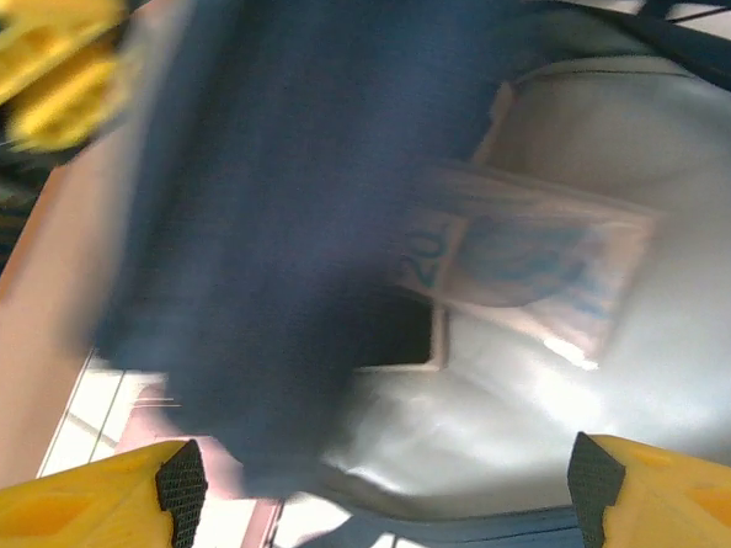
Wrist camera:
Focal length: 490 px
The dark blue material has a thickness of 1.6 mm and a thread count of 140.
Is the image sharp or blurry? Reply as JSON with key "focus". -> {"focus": "blurry"}
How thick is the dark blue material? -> The dark blue material is 1.6 mm thick.
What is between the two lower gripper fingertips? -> Nothing is clearly gripped between them, though dark blue material passes through the space behind.
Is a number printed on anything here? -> Yes, a 20.
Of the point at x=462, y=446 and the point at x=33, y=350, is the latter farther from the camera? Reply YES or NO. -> YES.
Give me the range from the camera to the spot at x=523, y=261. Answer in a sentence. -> Its depth is about 28.4 centimetres.
